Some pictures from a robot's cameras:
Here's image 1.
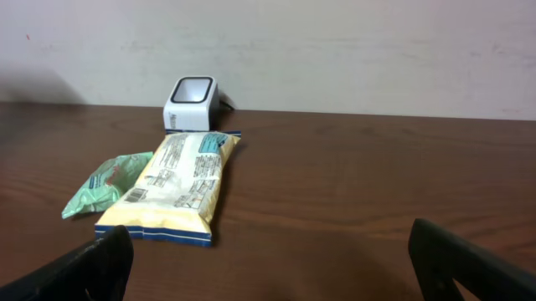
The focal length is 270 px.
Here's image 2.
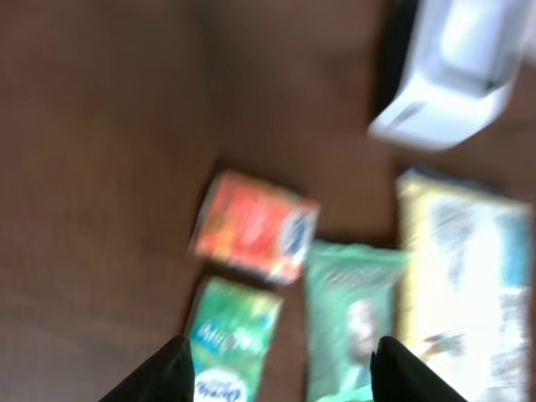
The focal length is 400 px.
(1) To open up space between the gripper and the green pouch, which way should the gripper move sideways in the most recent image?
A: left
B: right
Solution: A
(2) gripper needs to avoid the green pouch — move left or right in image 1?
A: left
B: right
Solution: B
